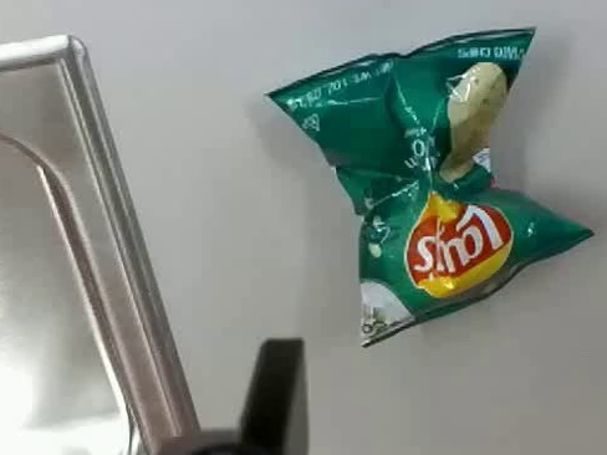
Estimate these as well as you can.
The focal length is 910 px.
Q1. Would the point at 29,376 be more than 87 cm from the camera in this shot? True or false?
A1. False.

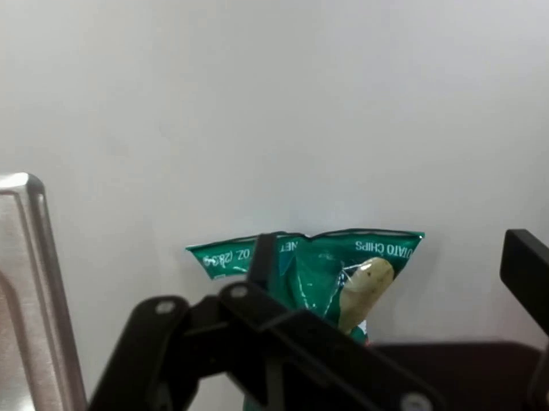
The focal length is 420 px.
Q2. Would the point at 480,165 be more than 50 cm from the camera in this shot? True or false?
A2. False.

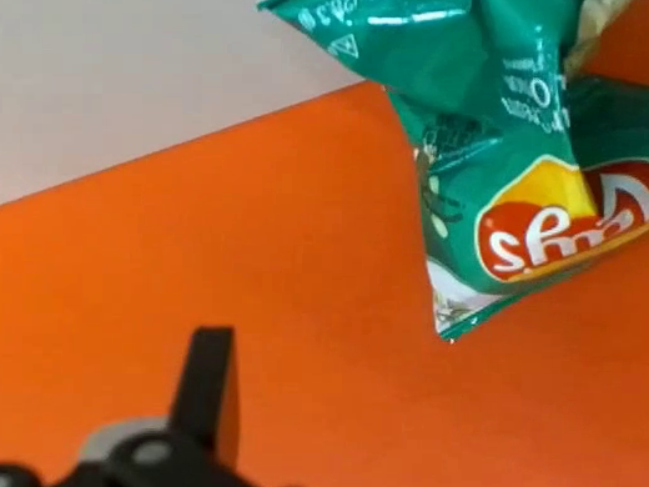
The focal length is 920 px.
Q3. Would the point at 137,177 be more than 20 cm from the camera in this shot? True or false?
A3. True.

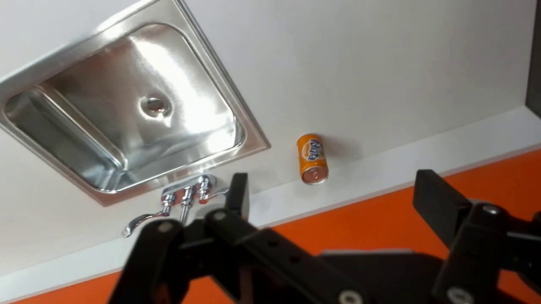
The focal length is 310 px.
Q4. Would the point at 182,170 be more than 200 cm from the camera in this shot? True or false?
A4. False.

